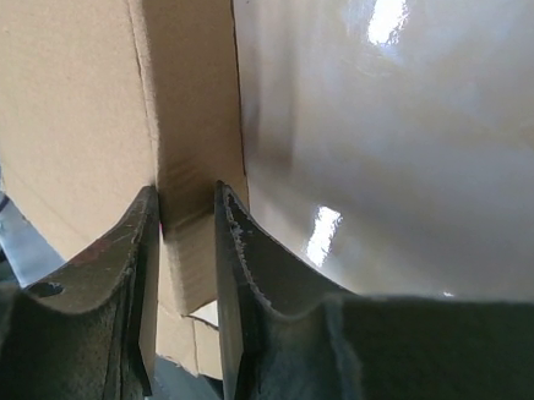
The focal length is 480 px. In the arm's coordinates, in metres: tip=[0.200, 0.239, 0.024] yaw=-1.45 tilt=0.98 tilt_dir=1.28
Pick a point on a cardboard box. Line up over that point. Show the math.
Cardboard box: pixel (91, 3)
Going straight down, the gripper lands at: (192, 195)
Error right in the picture ~ -0.034 m
Error up in the picture ~ 0.054 m
Picture right, in the arm's axes = (cos(yaw), sin(yaw)) = (cos(-1.45), sin(-1.45)) = (0.121, -0.993)
Picture up, in the arm's axes = (-sin(yaw), cos(yaw)) = (0.993, 0.121)
Move = error right * picture right + error up * picture up = -0.034 * (0.121, -0.993) + 0.054 * (0.993, 0.121) = (0.050, 0.040) m
New position = tip + move = (0.200, 0.239) + (0.050, 0.040) = (0.250, 0.279) m
Length of the move = sqrt(0.050**2 + 0.040**2) = 0.064 m
Lined up to begin with (within 0.02 m)? 0.064 >= 0.02, so no
